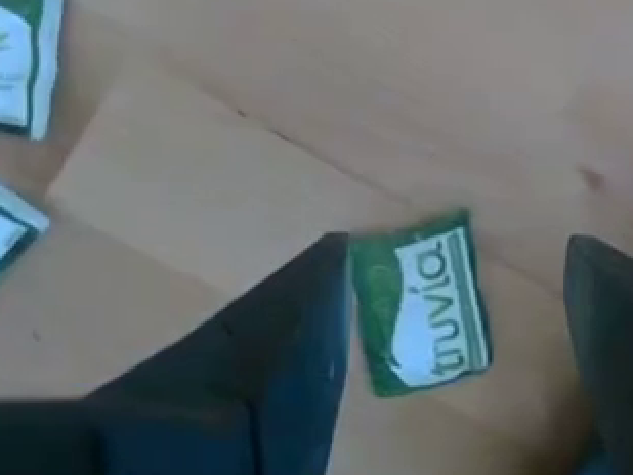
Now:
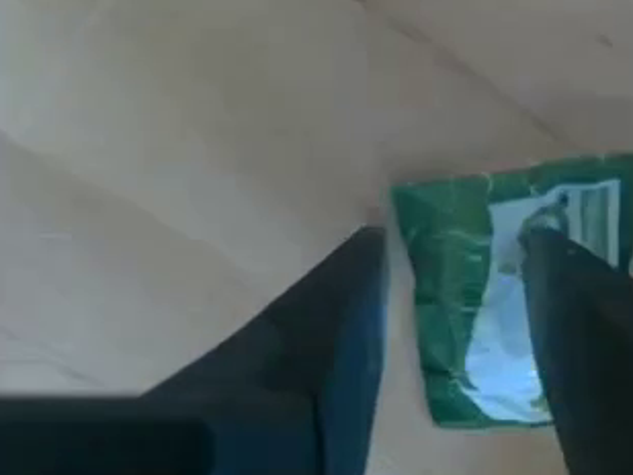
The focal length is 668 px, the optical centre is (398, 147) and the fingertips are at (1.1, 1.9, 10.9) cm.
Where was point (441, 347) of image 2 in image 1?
[376, 339]
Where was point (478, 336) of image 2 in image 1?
[397, 330]
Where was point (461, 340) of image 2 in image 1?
[388, 333]
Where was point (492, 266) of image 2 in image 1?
[403, 286]
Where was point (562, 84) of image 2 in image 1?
[416, 180]
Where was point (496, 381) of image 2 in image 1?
[410, 359]
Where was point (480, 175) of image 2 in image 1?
[387, 232]
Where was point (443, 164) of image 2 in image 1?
[361, 230]
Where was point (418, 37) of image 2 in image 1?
[336, 162]
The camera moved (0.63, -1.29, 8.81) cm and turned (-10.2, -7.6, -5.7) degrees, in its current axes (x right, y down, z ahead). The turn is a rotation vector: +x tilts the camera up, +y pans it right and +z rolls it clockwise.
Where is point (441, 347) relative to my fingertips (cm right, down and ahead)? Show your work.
In image 1: (376, 339)
Lens distortion: small
Without the rotation = (376, 339) rotated by (10.2, 7.6, 5.7) degrees = (452, 217)
Parallax in y = 217 - 347 = -130 px
Pixels from centre = 217 - 147 = 70 px
Depth = (focal length · move down - pixels from centre · move ahead) / parallax = (668 · (-1.29) - 70 · 8.81) / (-130) = (-861.72 - 616.7) / (-130) = -1478.42 / (-130) = 11.4 cm
Right of the camera = (x - centre x) · depth / focal length = (441 - 398) · 11.4 / 668 = 0.7 cm
Down from the camera = (y - centre y) · depth / focal length = (347 - 147) · 11.4 / 668 = 3.4 cm
From the fingertips = (right, down, depth) - fingertips = (0.7, 3.4, 11.4) - (1.1, 1.9, 10.9) = (-0.4, 1.5, 0.5) cm
If I closed now, would that point be between the fingertips? maybe
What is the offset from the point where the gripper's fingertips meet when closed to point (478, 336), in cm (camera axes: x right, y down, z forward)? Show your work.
In image 1: (397, 330)
Lens distortion: small
Without the rotation = (397, 330) rotated by (10.2, 7.6, 5.7) degrees = (473, 211)
Parallax in y = 211 - 336 = -125 px
Pixels from centre = 211 - 147 = 64 px
Depth = (focal length · move down - pixels from centre · move ahead) / parallax = (668 · (-1.29) - 64 · 8.81) / (-125) = (-861.72 - 563.84) / (-125) = -1425.56 / (-125) = 11.4 cm
Right of the camera = (x - centre x) · depth / focal length = (478 - 398) · 11.4 / 668 = 1.4 cm
Down from the camera = (y - centre y) · depth / focal length = (336 - 147) · 11.4 / 668 = 3.2 cm
From the fingertips = (right, down, depth) - fingertips = (1.4, 3.2, 11.4) - (1.1, 1.9, 10.9) = (0.3, 1.3, 0.5) cm
If I closed now, would that point be between the fingertips? maybe
